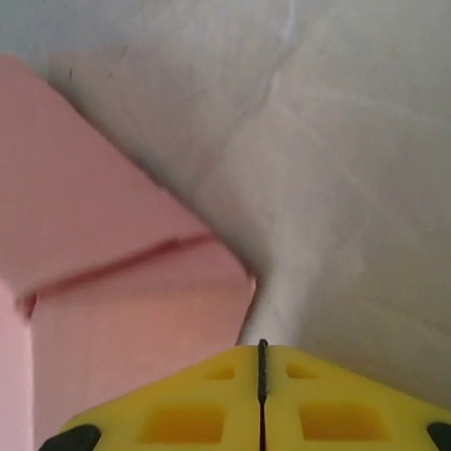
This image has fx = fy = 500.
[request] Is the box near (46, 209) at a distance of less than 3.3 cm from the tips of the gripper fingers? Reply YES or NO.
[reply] NO
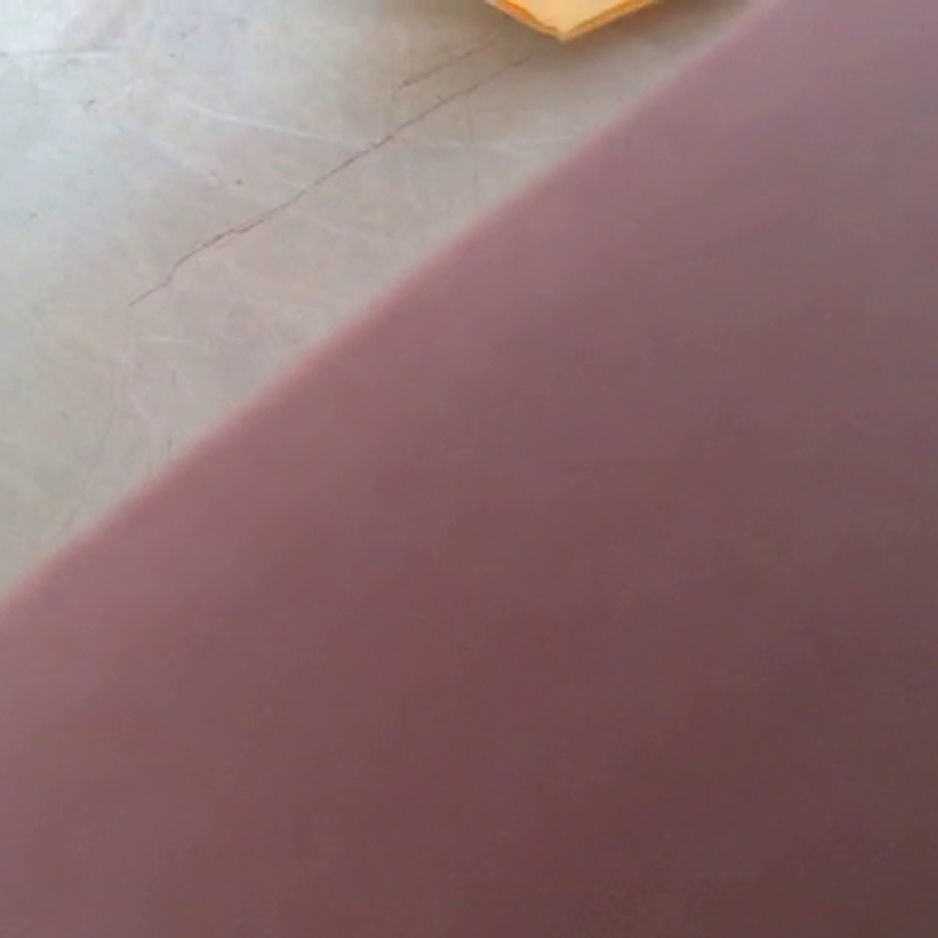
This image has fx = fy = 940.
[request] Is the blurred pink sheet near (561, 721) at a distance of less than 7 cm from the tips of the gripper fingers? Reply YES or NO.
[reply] YES
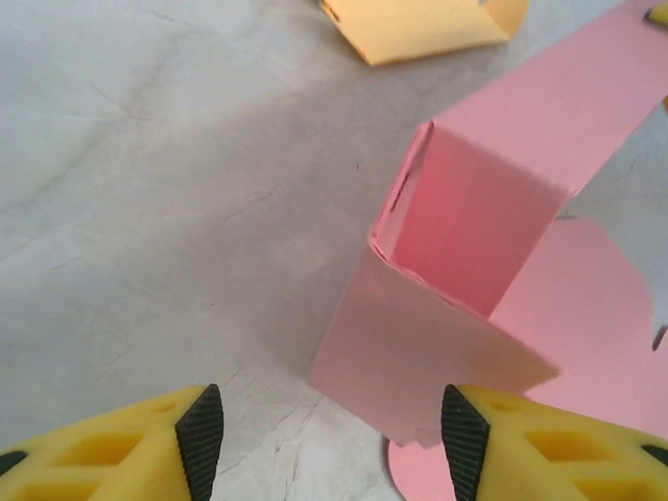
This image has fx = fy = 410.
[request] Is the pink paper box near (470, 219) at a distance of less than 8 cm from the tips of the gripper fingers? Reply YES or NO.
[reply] YES
